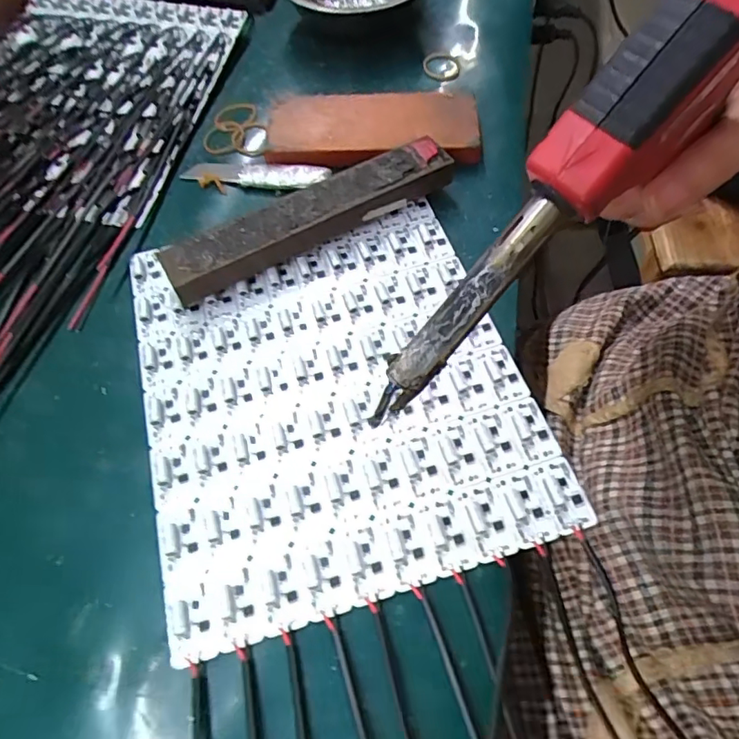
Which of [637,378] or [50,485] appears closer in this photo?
[50,485]

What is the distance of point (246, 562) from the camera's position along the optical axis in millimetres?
247

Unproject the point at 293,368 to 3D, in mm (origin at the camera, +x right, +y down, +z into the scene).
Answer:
(-43, -1, 297)

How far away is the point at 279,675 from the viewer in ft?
0.738

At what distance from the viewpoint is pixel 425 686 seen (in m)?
0.222

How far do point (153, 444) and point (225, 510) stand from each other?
55mm

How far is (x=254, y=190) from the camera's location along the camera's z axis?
14.76 inches

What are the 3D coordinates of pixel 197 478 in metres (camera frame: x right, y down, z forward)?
(-0.087, 0.055, 0.268)

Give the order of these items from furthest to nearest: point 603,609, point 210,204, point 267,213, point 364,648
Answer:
point 210,204 > point 267,213 > point 603,609 > point 364,648

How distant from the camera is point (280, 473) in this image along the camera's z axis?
0.268 m

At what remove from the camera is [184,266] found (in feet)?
1.006

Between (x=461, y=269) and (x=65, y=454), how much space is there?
9.71 inches

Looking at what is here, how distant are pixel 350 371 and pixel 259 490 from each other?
8.0 cm

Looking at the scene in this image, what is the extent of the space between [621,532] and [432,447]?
0.384 feet

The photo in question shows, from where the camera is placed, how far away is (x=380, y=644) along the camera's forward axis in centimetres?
22.9

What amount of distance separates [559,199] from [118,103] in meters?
0.385

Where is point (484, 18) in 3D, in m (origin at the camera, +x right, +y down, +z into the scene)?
(0.120, -0.366, 0.556)

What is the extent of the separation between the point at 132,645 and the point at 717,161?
12.24 inches

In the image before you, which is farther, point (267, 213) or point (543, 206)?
point (267, 213)

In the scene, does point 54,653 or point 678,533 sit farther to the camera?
point 678,533

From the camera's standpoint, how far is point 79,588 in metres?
0.244

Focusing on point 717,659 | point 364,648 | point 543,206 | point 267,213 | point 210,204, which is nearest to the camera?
point 543,206

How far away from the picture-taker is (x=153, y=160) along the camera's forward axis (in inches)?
15.07
